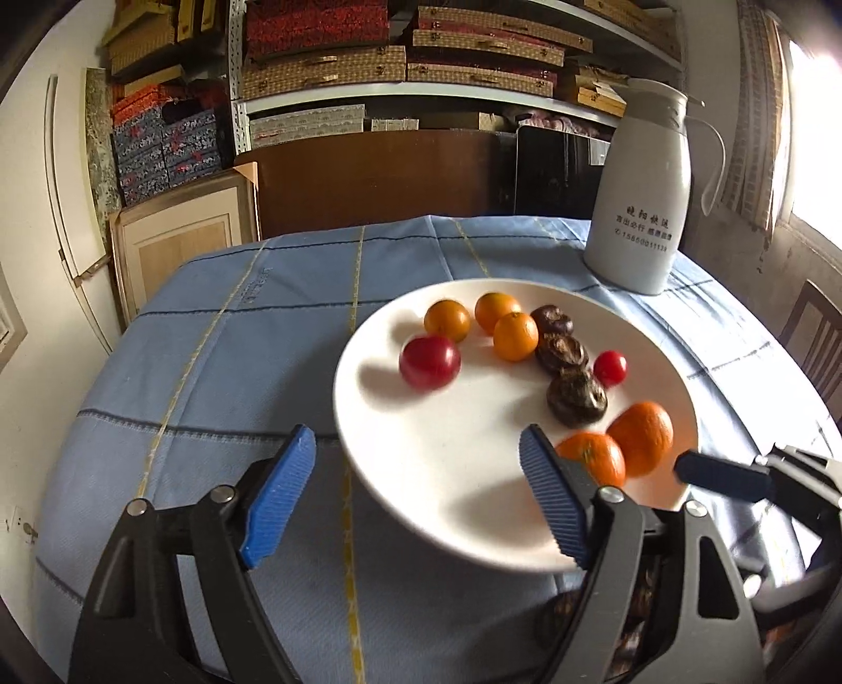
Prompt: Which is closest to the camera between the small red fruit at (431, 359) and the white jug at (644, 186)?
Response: the small red fruit

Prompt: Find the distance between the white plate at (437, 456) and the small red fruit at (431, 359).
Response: roughly 6.0 cm

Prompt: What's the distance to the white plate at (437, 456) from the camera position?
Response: roughly 18.3 cm

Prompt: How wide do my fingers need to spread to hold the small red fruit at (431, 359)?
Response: roughly 4.0 cm

